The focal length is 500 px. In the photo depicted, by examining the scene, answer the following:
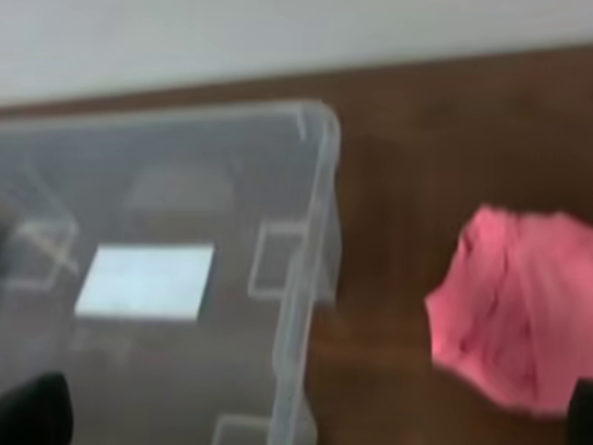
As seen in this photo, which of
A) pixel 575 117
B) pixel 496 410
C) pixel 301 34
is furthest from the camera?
pixel 301 34

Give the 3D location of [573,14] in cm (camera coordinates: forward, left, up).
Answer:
(48.8, -27.6, 20.6)

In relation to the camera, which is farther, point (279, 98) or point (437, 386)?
point (279, 98)

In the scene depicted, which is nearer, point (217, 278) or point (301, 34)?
point (217, 278)

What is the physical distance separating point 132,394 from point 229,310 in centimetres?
10.0

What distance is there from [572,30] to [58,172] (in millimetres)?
516

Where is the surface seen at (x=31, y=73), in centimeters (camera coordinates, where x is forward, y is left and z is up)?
(65.2, 33.6, 18.9)

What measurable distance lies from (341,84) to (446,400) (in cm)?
35.5

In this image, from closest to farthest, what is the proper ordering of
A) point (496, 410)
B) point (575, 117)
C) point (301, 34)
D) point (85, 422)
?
point (496, 410) < point (85, 422) < point (575, 117) < point (301, 34)

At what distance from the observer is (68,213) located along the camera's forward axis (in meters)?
0.506

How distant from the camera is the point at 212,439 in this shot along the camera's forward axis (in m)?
0.368

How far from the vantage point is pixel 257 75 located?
60.1 centimetres

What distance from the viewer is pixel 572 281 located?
0.333 meters

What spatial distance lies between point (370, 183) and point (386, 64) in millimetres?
169

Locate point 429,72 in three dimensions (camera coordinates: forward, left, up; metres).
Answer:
(0.537, -0.144, 0.162)

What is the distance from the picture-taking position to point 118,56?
604 millimetres

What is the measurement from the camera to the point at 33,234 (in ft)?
1.731

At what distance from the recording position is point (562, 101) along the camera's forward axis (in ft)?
1.544

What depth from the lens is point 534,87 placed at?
0.489 meters

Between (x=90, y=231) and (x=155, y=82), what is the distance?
22.0cm

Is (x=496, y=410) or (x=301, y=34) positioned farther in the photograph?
(x=301, y=34)

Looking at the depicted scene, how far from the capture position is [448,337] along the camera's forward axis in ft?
1.139

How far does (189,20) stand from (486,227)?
38.0 centimetres
